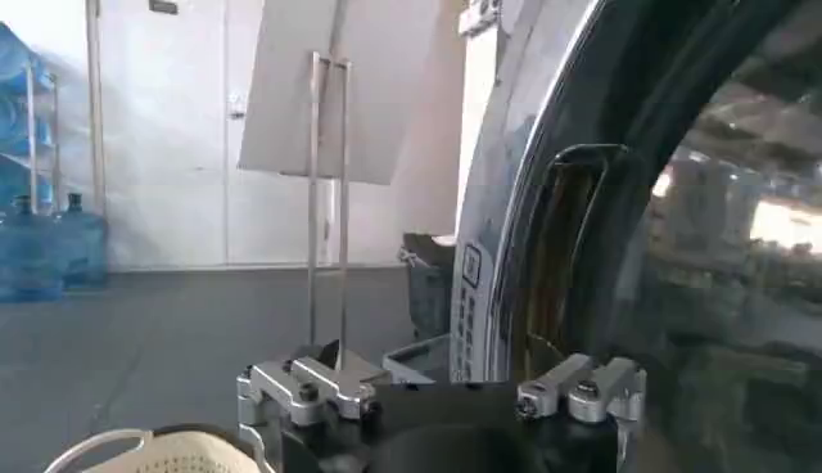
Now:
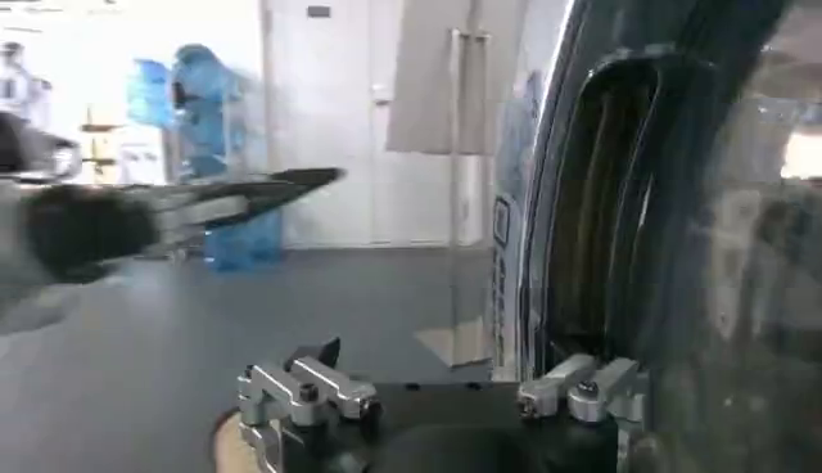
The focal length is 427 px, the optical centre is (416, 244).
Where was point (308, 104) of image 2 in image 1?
[147, 108]
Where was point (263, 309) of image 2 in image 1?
[79, 345]
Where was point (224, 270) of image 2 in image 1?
[24, 300]
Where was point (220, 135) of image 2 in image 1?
[20, 132]
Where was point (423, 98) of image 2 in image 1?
[281, 117]
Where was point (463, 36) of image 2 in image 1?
[323, 61]
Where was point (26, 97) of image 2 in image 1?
out of view
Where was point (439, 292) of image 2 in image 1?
[297, 316]
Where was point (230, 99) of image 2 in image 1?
[37, 89]
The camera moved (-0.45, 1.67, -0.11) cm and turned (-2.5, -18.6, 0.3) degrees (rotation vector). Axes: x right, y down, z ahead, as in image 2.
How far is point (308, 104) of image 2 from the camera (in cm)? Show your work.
Match in image 1: (147, 108)
Lens distortion: small
With the camera's turn undone = (147, 108) rotated by (2.5, 18.6, -0.3) degrees = (310, 107)
Shift in y = 107 − 104 = 3 px, too small to triangulate
Estimated depth ≈ 335.8 cm
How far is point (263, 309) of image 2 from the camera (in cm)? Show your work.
Match in image 1: (79, 345)
Lens distortion: small
With the camera's turn undone = (79, 345) rotated by (2.5, 18.6, -0.3) degrees = (265, 312)
Shift in y = 312 − 309 = 3 px, too small to triangulate
Estimated depth ≈ 196.9 cm
